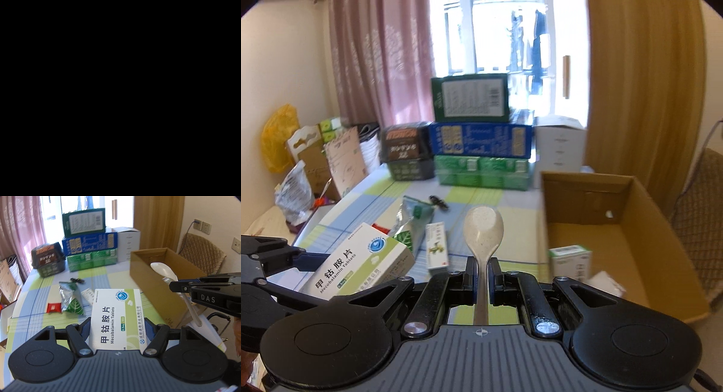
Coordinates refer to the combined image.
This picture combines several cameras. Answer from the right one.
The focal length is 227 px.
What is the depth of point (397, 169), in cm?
67.6
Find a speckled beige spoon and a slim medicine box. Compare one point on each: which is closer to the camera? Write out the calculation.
Speckled beige spoon: pixel (483, 232), depth ≈ 15.8 cm
Slim medicine box: pixel (437, 249), depth ≈ 42.3 cm
Depths: 15.8 < 42.3
Answer: speckled beige spoon
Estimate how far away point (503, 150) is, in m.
0.56
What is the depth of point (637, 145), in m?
0.64
